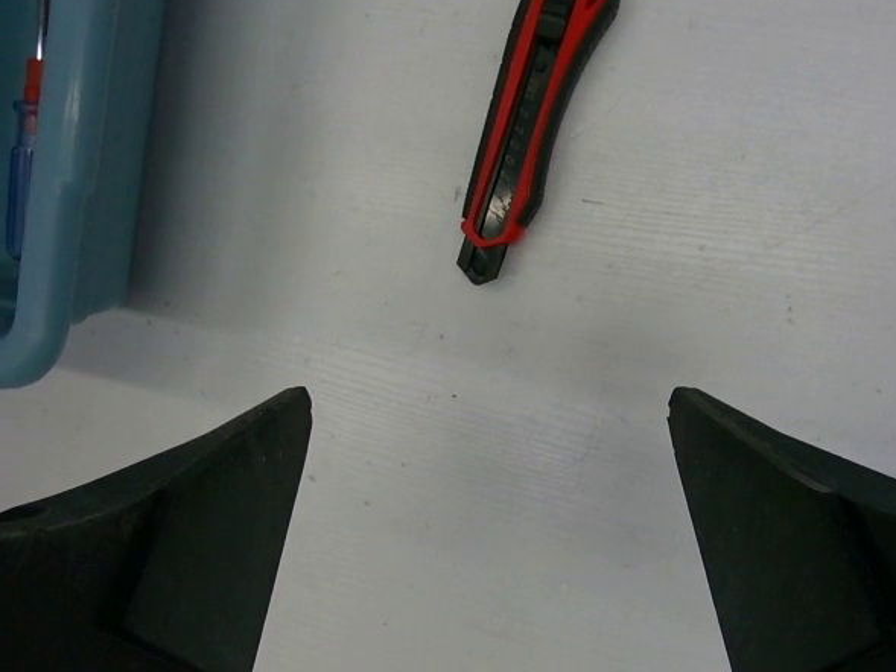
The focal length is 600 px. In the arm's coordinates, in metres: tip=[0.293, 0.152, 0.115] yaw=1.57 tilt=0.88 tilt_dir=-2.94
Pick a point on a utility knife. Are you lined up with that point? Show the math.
Utility knife: pixel (540, 102)
Where the gripper would land if lowered vertically: (554, 364)
Offset right in the image ~ -0.002 m
Offset up in the image ~ 0.114 m
Image right, in the arm's axes = (cos(yaw), sin(yaw)) = (cos(1.57), sin(1.57)) = (0.001, 1.000)
Image up, in the arm's axes = (-sin(yaw), cos(yaw)) = (-1.000, 0.001)
Move = offset right * image right + offset up * image up = -0.002 * (0.001, 1.000) + 0.114 * (-1.000, 0.001) = (-0.114, -0.002) m
New position = tip + move = (0.293, 0.152) + (-0.114, -0.002) = (0.179, 0.150) m
Distance to move = sqrt((-0.114)**2 + (-0.002)**2) = 0.114 m
Lined up (within 0.02 m)? 0.114 >= 0.02, so no
